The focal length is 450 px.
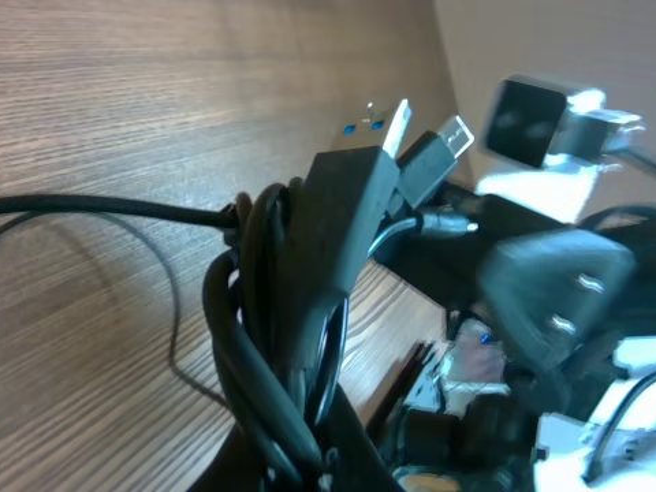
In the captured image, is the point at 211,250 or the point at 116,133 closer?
the point at 116,133

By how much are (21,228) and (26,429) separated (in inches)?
4.22

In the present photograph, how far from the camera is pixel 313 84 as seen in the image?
469 mm

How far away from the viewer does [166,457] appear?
0.29 m

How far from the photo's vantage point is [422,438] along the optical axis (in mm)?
463

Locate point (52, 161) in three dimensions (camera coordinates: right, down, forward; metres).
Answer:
(-0.160, -0.049, 0.246)

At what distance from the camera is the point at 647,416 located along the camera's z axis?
312 millimetres

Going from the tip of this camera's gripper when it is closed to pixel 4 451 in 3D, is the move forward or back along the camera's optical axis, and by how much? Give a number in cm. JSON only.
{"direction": "forward", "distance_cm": 11.9}

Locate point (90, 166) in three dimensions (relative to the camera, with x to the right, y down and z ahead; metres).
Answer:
(-0.147, -0.050, 0.265)

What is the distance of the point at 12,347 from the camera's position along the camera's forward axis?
0.724 ft

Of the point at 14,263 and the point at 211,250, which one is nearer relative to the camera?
the point at 14,263

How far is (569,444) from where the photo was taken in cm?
38.0

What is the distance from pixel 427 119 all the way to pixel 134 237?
0.55 metres

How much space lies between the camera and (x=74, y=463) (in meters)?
0.24

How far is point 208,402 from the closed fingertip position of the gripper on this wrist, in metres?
0.25

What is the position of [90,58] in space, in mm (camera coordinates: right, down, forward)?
(-151, -119, 271)

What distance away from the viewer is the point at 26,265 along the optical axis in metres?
0.23

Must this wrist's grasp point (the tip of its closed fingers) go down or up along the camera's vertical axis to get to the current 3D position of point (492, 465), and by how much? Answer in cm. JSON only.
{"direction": "down", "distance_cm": 16.4}

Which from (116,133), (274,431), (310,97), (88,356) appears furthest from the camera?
(310,97)

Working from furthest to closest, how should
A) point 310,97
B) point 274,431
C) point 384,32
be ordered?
point 384,32 > point 310,97 > point 274,431

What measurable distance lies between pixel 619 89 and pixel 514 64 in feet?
0.54

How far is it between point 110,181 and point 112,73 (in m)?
0.07

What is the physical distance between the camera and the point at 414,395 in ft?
1.74

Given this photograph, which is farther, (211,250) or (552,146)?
(211,250)

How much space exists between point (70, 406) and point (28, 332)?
0.05 metres

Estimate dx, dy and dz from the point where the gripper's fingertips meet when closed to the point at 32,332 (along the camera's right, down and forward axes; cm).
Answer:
(-15.4, 1.3, 13.4)

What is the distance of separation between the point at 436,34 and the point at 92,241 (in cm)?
73.1
